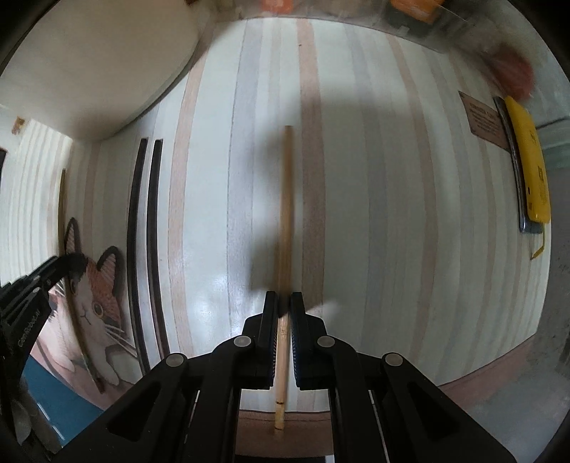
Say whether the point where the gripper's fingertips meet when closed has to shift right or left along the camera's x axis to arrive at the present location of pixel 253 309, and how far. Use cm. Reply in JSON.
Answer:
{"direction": "left", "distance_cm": 2.0}

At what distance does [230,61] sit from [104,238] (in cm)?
15.8

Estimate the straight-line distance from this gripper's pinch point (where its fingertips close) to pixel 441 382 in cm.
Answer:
17.0

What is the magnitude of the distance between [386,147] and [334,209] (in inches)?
2.18

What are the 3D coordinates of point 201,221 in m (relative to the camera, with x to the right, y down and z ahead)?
(-0.048, -0.012, 0.119)

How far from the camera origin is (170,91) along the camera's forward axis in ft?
0.373

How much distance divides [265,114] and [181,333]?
0.487ft

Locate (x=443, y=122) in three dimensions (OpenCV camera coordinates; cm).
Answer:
(12.4, -9.3, 11.8)

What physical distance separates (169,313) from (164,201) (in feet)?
0.235

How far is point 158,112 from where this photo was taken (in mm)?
115

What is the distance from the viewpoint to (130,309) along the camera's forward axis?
122mm

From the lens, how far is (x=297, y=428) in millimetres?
124

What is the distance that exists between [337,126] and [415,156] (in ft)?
0.186

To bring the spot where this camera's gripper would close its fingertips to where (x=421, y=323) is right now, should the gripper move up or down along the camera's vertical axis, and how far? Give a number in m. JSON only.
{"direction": "down", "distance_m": 0.022}

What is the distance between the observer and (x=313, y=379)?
0.062 m

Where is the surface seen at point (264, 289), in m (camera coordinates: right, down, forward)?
(-0.012, 0.027, 0.122)

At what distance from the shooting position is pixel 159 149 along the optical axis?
0.117 metres

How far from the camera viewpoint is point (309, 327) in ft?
0.279

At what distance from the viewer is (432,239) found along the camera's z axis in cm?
12.3

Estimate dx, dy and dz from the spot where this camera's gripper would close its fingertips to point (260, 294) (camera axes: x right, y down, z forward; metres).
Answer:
(-0.015, -0.006, -0.007)

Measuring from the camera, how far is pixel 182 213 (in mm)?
119

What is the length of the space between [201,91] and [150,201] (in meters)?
0.082
